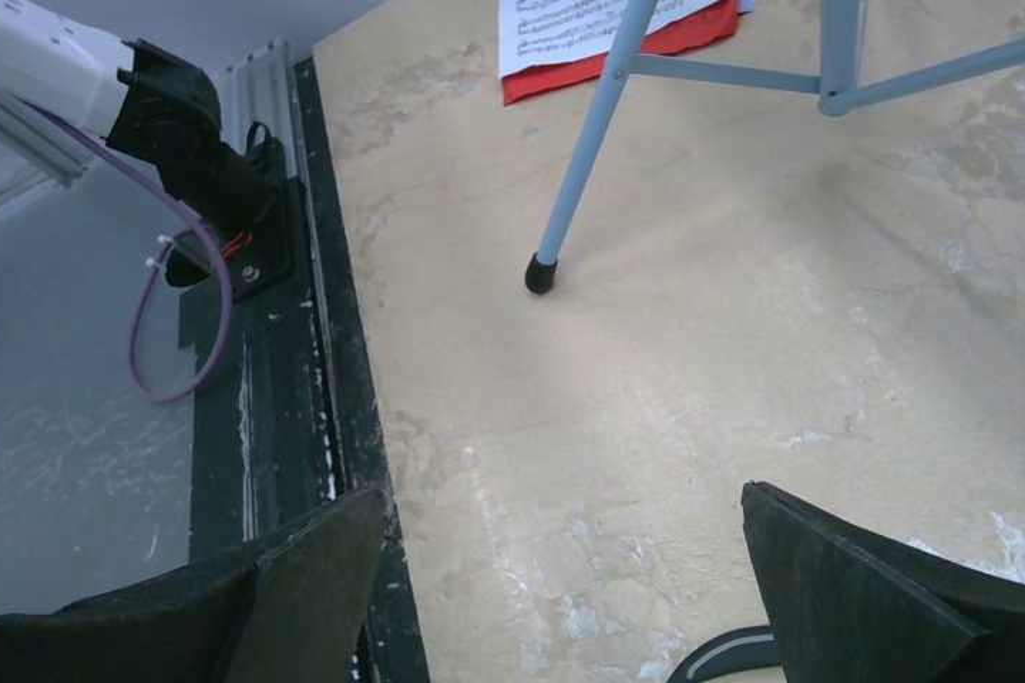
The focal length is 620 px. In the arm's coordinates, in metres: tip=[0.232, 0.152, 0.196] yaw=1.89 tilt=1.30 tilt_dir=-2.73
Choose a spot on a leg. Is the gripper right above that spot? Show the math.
Leg: at (592, 128)
Spot straight below the gripper: (690, 614)
Error right in the picture ≈ -0.009 m
Error up in the picture ≈ 0.231 m
Picture right, in the arm's axes = (cos(yaw), sin(yaw)) = (cos(1.89), sin(1.89)) = (-0.314, 0.949)
Picture up, in the arm's axes = (-sin(yaw), cos(yaw)) = (-0.949, -0.314)
Move = error right × picture right + error up × picture up = -0.009 × (-0.314, 0.949) + 0.231 × (-0.949, -0.314) = (-0.216, -0.081) m
Target = tip + move = (0.232, 0.152) + (-0.216, -0.081) = (0.016, 0.071) m
Length of the move = √((-0.216)² + (-0.081)²) = 0.231 m
Lined up (within 0.02 m)? 0.231 ≥ 0.02, so no
